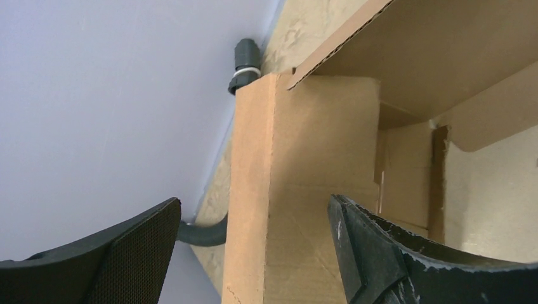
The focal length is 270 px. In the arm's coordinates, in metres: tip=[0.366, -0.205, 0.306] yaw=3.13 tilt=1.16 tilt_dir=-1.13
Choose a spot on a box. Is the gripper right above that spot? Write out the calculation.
Box: at (352, 95)
Going straight down, the gripper lands at: (276, 198)
Error right in the image ≈ 0.031 m
Error up in the image ≈ 0.063 m
Image right, in the arm's axes = (cos(yaw), sin(yaw)) = (cos(3.13), sin(3.13)) = (-1.000, 0.012)
Image up, in the arm's axes = (-sin(yaw), cos(yaw)) = (-0.012, -1.000)
Move = error right × image right + error up × image up = 0.031 × (-1.000, 0.012) + 0.063 × (-0.012, -1.000) = (-0.032, -0.063) m
New position = tip + move = (0.366, -0.205) + (-0.032, -0.063) = (0.334, -0.268) m
Length of the move = √((-0.032)² + (-0.063)²) = 0.071 m
Lined up (within 0.02 m)? 0.071 ≥ 0.02, so no
